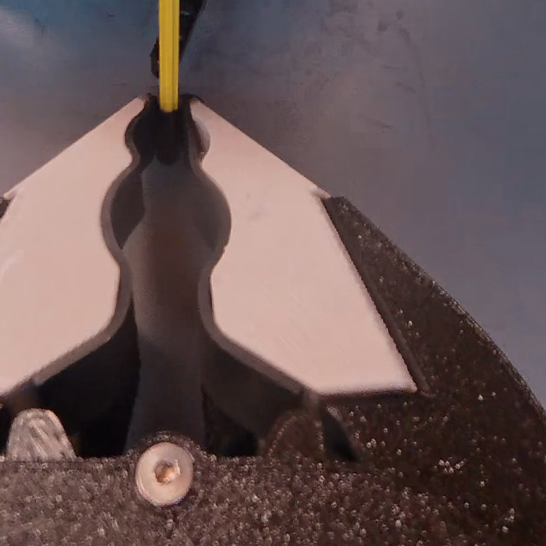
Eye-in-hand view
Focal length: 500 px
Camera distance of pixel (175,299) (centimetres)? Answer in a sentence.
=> The camera sees pixel (175,299) at a depth of 14.7 centimetres.
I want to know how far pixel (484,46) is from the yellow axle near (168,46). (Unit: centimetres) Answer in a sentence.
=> Taking depth into account, pixel (484,46) and the yellow axle near (168,46) are 11.5 centimetres apart.
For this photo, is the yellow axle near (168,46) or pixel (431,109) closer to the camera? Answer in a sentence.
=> Of the yellow axle near (168,46) and pixel (431,109), the one in front from the camera's view is the yellow axle near (168,46).
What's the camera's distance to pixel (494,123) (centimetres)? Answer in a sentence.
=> The range from the camera to pixel (494,123) is 17.4 centimetres.
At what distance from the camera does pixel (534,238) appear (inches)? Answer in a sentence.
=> The camera is separated from pixel (534,238) by 6.9 inches.
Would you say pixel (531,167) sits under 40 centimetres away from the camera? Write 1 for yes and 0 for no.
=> 1
